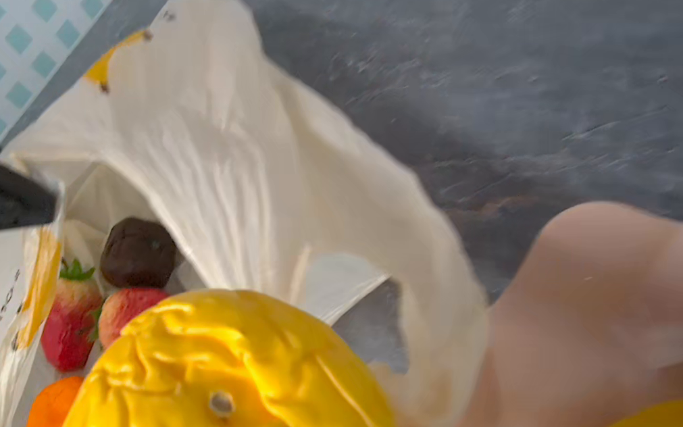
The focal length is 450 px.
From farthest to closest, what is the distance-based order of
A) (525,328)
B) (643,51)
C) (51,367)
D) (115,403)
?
1. (643,51)
2. (51,367)
3. (525,328)
4. (115,403)

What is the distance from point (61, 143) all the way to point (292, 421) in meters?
0.171

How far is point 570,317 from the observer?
0.843 feet

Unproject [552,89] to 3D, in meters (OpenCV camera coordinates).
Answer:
(0.139, -0.079, 0.370)

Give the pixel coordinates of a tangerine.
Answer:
(51, 419)

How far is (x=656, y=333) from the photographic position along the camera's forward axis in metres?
0.260

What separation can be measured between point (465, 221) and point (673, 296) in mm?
111

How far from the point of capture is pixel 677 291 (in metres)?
0.259

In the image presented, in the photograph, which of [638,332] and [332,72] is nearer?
[638,332]

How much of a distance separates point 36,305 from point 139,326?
0.556ft

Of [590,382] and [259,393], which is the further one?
[590,382]

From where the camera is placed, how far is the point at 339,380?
8.1 cm

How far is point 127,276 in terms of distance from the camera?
0.334 meters

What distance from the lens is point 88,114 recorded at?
196mm

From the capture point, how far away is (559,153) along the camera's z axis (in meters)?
0.345

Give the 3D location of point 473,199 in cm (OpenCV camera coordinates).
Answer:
(8.4, -0.8, 34.3)

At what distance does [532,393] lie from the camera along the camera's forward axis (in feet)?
0.832

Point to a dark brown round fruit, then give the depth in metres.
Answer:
(138, 260), 0.338 metres

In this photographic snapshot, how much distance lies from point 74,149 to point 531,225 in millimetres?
274
